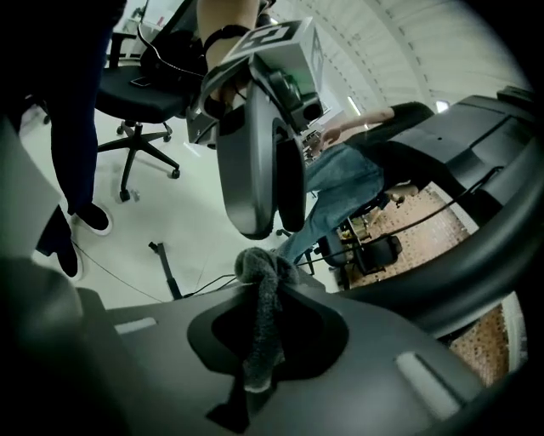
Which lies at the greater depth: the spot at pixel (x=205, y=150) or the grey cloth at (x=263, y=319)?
the spot at pixel (x=205, y=150)

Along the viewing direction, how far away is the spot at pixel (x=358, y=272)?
1.955m

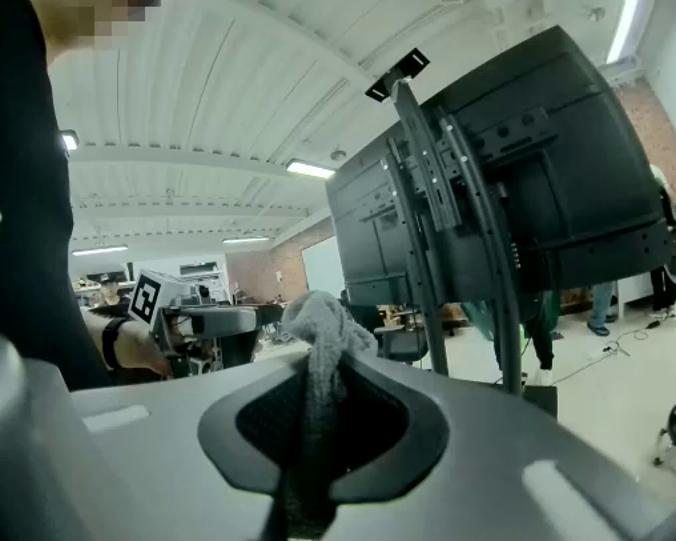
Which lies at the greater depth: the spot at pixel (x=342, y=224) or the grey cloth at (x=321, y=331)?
the spot at pixel (x=342, y=224)

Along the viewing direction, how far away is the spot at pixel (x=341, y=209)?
0.979m

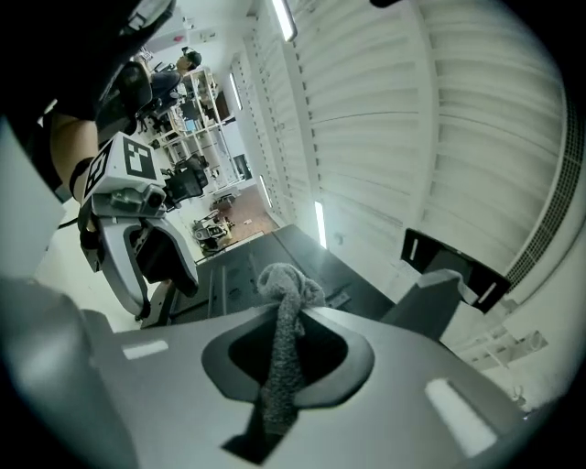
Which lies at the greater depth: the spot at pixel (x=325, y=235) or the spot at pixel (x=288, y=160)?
the spot at pixel (x=288, y=160)

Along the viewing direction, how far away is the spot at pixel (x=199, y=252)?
3.074m

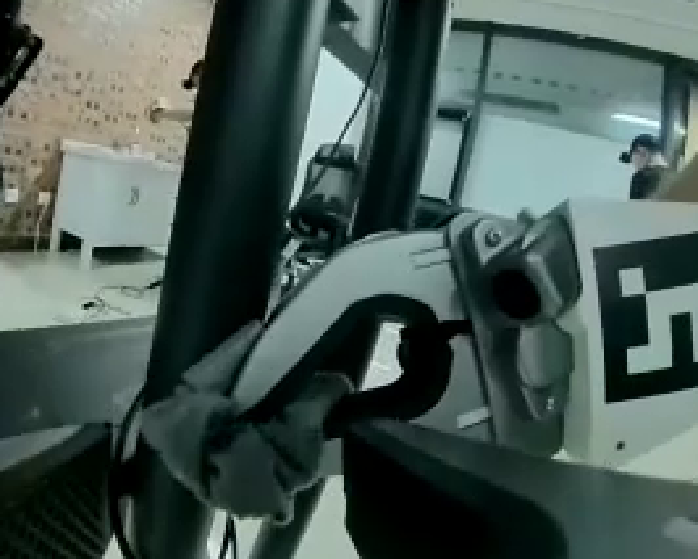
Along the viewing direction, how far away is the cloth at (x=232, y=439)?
0.129m

